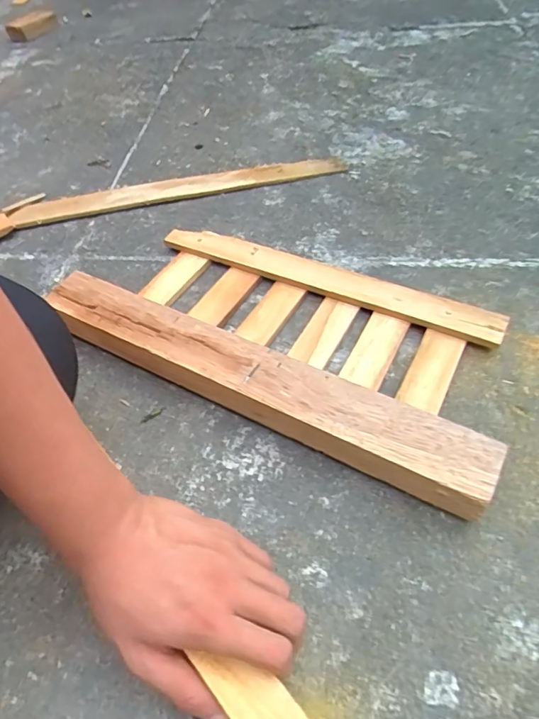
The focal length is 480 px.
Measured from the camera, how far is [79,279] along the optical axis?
0.505 meters

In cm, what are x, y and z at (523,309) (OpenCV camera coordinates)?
(28.2, -5.5, 53.1)

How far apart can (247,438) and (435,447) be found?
16.0cm

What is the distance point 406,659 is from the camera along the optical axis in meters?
0.320

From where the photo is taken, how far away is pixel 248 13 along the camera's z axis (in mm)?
1312

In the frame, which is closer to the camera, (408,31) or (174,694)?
(174,694)

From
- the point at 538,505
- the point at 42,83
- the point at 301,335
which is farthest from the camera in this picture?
the point at 42,83

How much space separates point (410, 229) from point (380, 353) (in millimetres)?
241

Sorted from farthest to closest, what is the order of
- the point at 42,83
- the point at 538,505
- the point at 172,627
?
the point at 42,83, the point at 538,505, the point at 172,627

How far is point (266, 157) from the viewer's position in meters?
0.758

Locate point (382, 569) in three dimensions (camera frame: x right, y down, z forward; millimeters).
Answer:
(84, 156, 356)

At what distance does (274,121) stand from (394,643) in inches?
31.45

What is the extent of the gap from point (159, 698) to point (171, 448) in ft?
0.599

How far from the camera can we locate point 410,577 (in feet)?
1.154

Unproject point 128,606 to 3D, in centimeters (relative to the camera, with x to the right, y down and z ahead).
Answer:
(-8.1, 14.2, 27.5)

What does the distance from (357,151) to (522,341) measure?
1.441ft

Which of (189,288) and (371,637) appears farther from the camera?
(189,288)

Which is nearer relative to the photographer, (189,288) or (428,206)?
(189,288)

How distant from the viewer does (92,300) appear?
1.591ft

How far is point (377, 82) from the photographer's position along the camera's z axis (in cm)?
98.6

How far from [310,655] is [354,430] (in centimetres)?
15.8

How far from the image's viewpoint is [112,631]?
28.0 cm

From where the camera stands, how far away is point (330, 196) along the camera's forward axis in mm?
679
